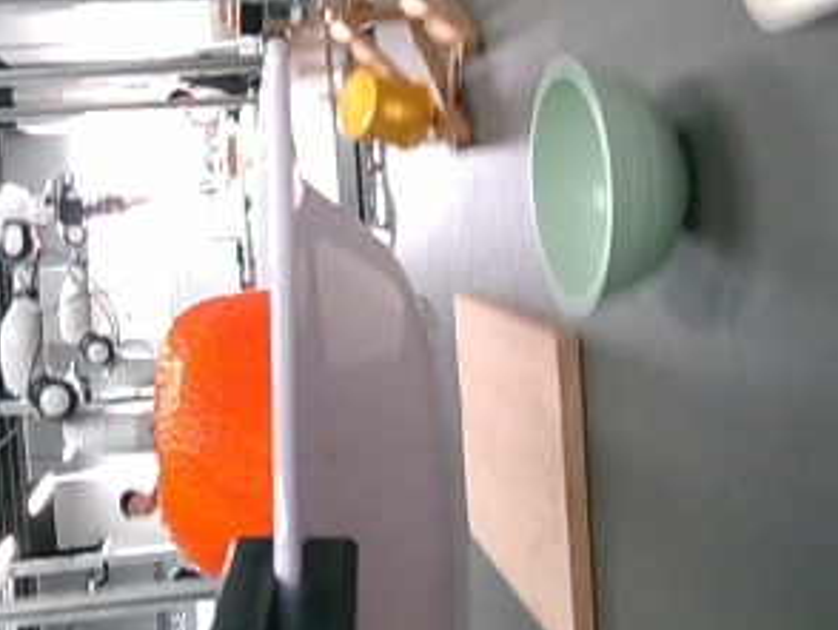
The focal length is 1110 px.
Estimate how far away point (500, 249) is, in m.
0.965
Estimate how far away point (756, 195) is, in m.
0.507
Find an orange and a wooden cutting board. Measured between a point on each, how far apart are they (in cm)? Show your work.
Orange: pixel (212, 383), depth ≈ 21.7 cm
Wooden cutting board: pixel (517, 366), depth ≈ 88.9 cm
Offset across the image ≈ 18.3 cm
Depth offset = 88.9 − 21.7 = 67.2 cm
Straight-line distance = √(offset across the image² + depth offset²) = √(18.3² + 67.2²) = 69.6 cm
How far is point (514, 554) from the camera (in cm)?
93.3
